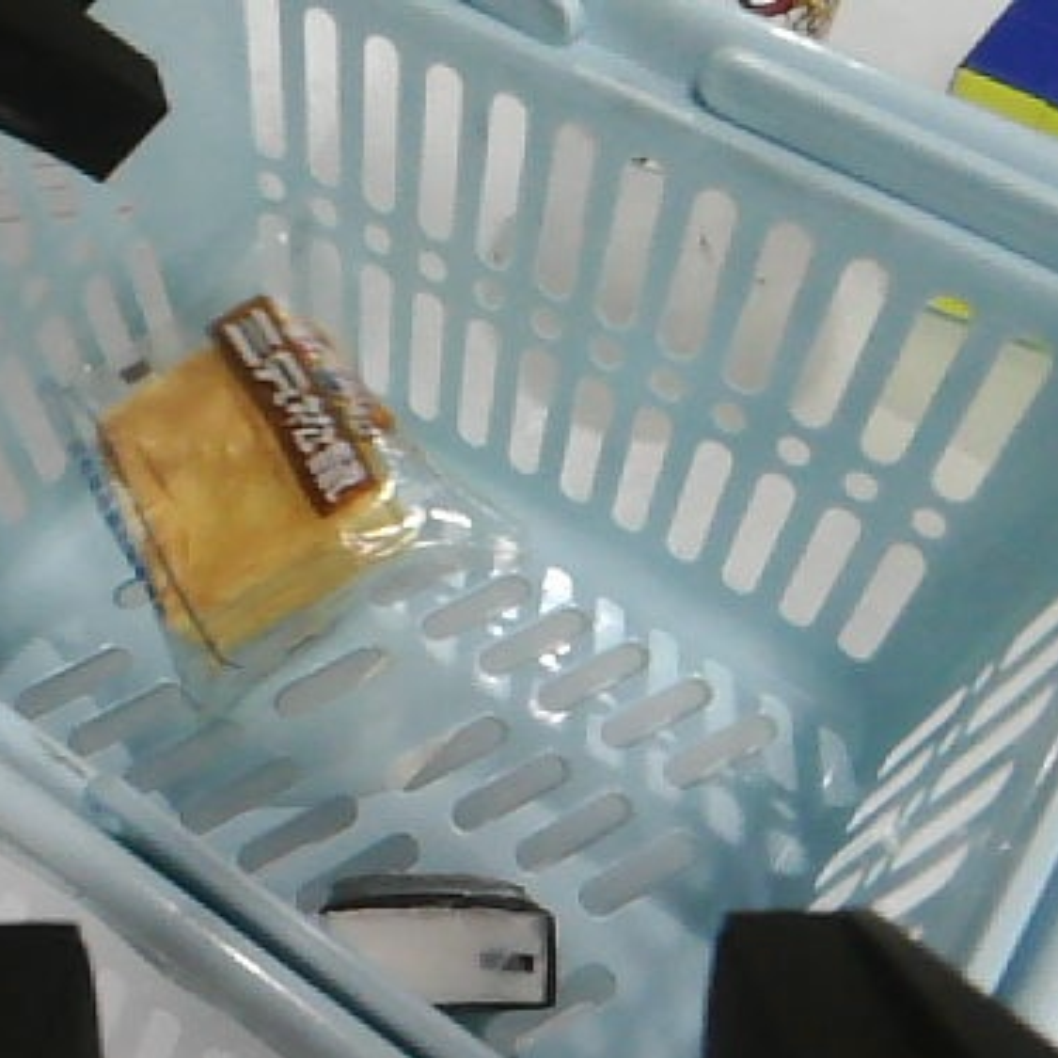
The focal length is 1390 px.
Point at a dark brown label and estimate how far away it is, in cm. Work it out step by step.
Pixel: (328, 421)
Edge pixels: (268, 421), (349, 374)
Size in the image = √((349 − 268)² + (421 − 374)²) = 94 px
True size ≈ 2.7 cm
Depth = focal length × true size / size in the image = 1390 × 2.7 / 94 = 39.9 cm
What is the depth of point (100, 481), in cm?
46.0
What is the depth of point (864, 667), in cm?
40.4
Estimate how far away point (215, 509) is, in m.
0.405
